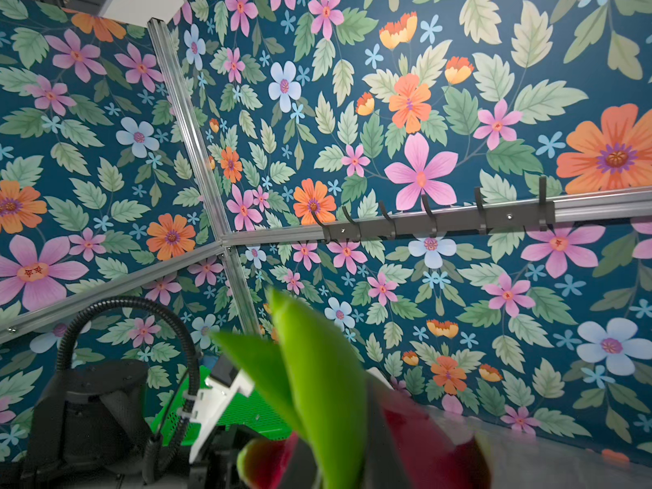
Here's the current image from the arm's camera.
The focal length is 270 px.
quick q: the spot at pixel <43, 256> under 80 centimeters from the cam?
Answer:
yep
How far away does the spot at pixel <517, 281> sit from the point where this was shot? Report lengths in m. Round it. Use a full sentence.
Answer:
The depth of the spot at pixel <517, 281> is 0.45 meters.
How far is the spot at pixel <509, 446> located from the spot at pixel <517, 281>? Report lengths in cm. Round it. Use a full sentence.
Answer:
The spot at pixel <509, 446> and the spot at pixel <517, 281> are 46 centimeters apart.
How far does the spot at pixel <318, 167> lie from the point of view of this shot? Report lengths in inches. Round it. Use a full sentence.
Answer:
The spot at pixel <318, 167> appears at a camera distance of 23 inches.
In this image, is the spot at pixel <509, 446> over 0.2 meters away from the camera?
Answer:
nope
